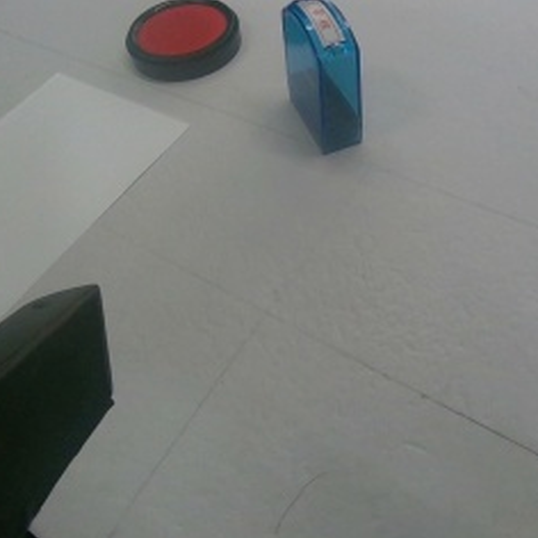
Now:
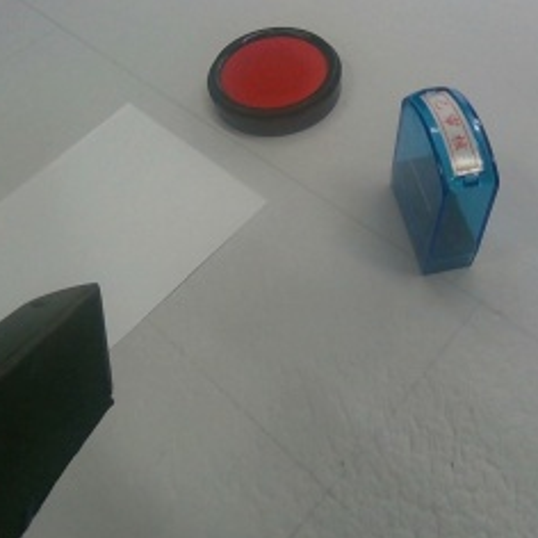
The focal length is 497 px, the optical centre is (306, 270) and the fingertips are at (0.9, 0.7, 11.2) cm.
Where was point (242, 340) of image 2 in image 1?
[181, 223]
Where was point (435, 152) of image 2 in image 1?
[311, 43]
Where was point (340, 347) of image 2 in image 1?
[264, 215]
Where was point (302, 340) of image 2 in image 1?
[231, 215]
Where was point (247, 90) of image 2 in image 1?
[160, 43]
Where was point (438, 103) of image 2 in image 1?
[309, 5]
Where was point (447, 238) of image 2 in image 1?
[337, 122]
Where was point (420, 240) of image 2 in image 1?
[315, 127]
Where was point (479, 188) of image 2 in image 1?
[345, 54]
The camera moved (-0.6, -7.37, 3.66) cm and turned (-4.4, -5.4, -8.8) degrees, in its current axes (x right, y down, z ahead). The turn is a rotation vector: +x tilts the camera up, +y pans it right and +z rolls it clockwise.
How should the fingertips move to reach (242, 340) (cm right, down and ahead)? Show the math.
Match in image 1: (181, 223)
Lens distortion: small
With the camera's turn undone = (181, 223) rotated by (4.4, 5.4, 8.8) degrees = (240, 171)
Shift in y = 171 - 340 = -169 px
Pixels from centre = 171 - 270 = -99 px
Depth = (focal length × move down - pixels from centre × move ahead) / shift = (497 × (-7.37) - (-99) × 3.66) / (-169) = (-3662.89 - (-362.34)) / (-169) = -3300.55 / (-169) = 19.5 cm
Right of the camera = (x - centre x) × depth / focal length = (242 - 306) × 19.5 / 497 = -2.5 cm
Down from the camera = (y - centre y) × depth / focal length = (340 - 270) × 19.5 / 497 = 2.7 cm
Offset = (right, down, depth) - fingertips = (-2.5, 2.7, 19.5) - (0.9, 0.7, 11.2) = (-3.4, 2.0, 8.3) cm
Between the fingers? no
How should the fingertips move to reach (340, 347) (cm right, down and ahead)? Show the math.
Match in image 1: (264, 215)
Lens distortion: small
With the camera's turn undone = (264, 215) rotated by (4.4, 5.4, 8.8) degrees = (322, 174)
Shift in y = 174 - 347 = -173 px
Pixels from centre = 174 - 270 = -96 px
Depth = (focal length × move down - pixels from centre × move ahead) / shift = (497 × (-7.37) - (-96) × 3.66) / (-173) = (-3662.89 - (-351.36)) / (-173) = -3311.53 / (-173) = 19.1 cm
Right of the camera = (x - centre x) × depth / focal length = (340 - 306) × 19.1 / 497 = 1.3 cm
Down from the camera = (y - centre y) × depth / focal length = (347 - 270) × 19.1 / 497 = 3.0 cm
Offset = (right, down, depth) - fingertips = (1.3, 3.0, 19.1) - (0.9, 0.7, 11.2) = (0.4, 2.3, 7.9) cm
Between the fingers? no
